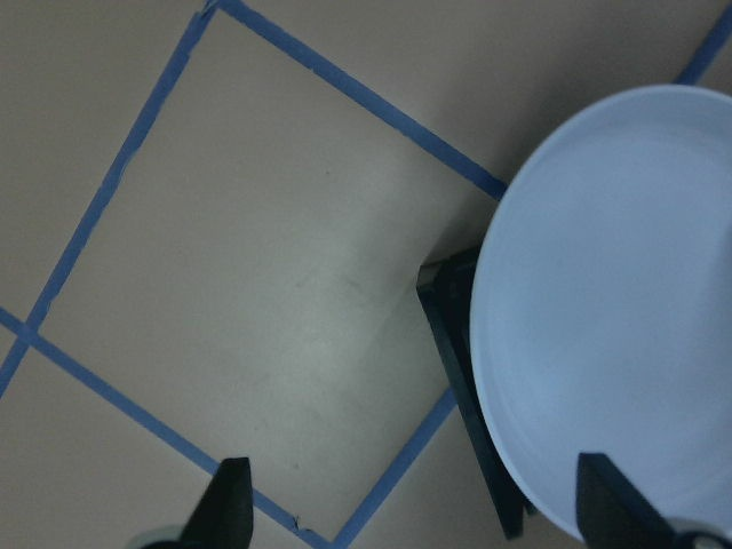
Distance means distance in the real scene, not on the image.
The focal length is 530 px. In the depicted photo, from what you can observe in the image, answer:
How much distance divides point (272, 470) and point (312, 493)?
29 mm

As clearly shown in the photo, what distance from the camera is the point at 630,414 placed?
0.903ft

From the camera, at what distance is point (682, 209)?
26.8cm

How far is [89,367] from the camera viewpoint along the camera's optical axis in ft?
1.113

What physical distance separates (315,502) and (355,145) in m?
0.221

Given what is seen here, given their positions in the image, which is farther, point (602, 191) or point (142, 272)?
point (142, 272)

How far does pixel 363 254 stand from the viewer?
31.0 cm

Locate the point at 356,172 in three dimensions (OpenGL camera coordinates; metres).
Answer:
(-0.007, 0.060, -0.304)

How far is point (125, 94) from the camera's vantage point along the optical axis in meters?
0.312

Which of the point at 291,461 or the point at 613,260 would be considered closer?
the point at 613,260

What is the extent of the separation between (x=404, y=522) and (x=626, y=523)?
9.40 inches

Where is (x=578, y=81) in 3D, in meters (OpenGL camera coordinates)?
(0.112, 0.105, -0.284)

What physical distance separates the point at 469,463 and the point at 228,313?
0.172 m

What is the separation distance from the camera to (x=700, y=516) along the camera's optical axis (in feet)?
0.820

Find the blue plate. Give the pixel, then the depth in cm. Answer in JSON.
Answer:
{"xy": [618, 309], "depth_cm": 27.8}

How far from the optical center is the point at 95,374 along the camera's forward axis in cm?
33.9

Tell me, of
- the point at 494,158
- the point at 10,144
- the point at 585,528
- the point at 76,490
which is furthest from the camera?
the point at 76,490

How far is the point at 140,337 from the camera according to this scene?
33.2 cm
